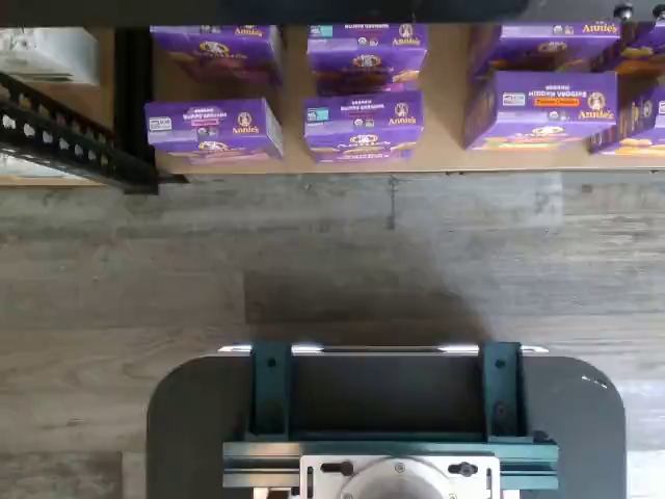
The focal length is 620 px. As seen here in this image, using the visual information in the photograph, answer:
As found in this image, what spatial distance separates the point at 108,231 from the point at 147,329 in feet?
0.572

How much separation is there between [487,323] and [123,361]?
606 millimetres

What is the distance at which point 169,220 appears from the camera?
41.07 inches

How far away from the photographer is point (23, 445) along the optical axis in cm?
105.5

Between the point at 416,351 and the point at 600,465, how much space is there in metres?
0.226

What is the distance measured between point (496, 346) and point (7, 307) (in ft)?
2.700

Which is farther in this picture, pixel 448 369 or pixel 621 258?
pixel 621 258

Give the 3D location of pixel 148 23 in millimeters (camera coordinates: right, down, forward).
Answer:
(-104, -127, 339)

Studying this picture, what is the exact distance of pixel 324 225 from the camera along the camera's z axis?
1033mm

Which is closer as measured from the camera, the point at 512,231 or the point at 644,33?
the point at 644,33

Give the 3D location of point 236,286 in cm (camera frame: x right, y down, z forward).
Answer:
(-17.5, 4.2, 103.9)

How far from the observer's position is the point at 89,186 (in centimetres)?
104.7

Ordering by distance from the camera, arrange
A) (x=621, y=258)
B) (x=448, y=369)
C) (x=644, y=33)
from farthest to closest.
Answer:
(x=621, y=258), (x=644, y=33), (x=448, y=369)

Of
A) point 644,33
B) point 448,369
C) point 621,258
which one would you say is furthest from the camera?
point 621,258

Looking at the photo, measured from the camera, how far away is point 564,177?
1015mm

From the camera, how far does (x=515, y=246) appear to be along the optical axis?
101.9cm

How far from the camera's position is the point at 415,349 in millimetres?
713

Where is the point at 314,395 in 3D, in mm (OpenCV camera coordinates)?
(-30, 147, 685)

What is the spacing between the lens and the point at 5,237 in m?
1.054

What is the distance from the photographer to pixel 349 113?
738 millimetres

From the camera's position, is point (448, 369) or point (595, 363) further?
point (595, 363)

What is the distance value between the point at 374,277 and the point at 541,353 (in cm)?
38.8

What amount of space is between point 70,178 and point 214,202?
22.0 cm
